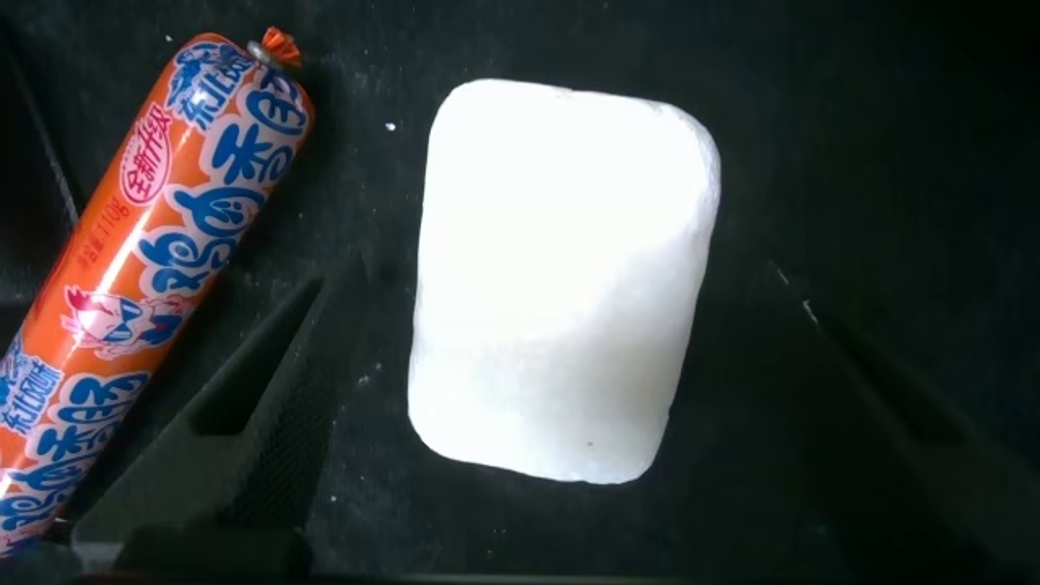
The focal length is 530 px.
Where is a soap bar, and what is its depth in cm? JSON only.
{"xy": [572, 200], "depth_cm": 10.0}
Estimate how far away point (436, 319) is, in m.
0.109
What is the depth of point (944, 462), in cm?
7.3
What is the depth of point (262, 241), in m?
0.133
